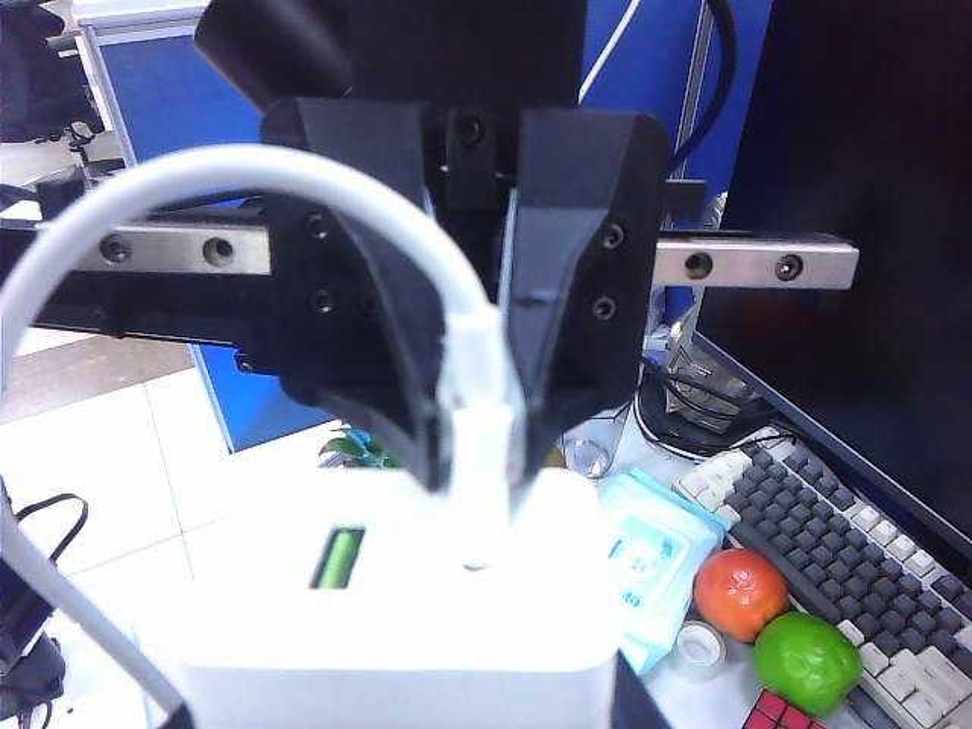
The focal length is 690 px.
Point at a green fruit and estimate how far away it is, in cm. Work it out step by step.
Location: (808, 664)
Opposite edges: (783, 696), (830, 626)
Apparent span = √((830 - 783)² + (696 - 626)²) = 84 px
True span ≈ 6.8 cm
Depth = focal length × true span / apparent span = 690 × 6.8 / 84 = 55.9 cm
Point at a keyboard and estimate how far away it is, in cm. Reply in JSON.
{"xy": [855, 573], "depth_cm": 63.0}
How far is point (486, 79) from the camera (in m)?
0.150
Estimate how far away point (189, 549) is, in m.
1.666
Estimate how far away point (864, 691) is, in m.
0.580
